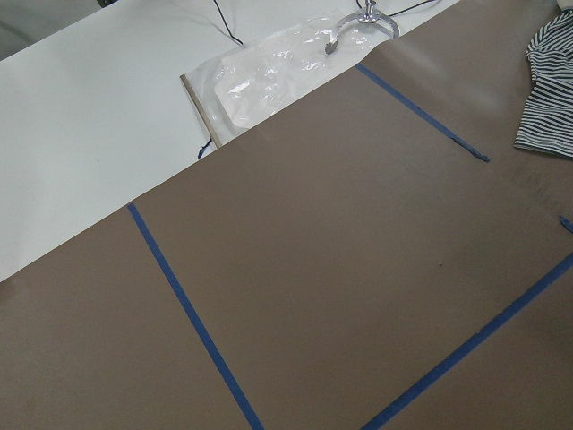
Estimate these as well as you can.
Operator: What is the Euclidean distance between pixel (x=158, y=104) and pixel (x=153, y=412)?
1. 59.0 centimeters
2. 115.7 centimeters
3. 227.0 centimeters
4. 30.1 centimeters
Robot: 1. 59.0 centimeters
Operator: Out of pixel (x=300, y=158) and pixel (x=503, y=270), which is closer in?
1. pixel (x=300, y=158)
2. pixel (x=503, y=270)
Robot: 2. pixel (x=503, y=270)
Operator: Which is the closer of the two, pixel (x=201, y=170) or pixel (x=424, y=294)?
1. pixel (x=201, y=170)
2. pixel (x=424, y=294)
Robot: 2. pixel (x=424, y=294)
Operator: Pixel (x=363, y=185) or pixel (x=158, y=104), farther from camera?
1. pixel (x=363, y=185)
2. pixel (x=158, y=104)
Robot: 2. pixel (x=158, y=104)
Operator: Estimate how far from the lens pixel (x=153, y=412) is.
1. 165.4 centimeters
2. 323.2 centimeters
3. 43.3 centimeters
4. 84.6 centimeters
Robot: 3. 43.3 centimeters
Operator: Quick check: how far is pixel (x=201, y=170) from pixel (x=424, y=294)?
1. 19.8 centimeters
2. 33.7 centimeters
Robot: 2. 33.7 centimeters
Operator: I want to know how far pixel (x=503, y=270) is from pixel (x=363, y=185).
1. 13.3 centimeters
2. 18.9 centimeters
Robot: 2. 18.9 centimeters
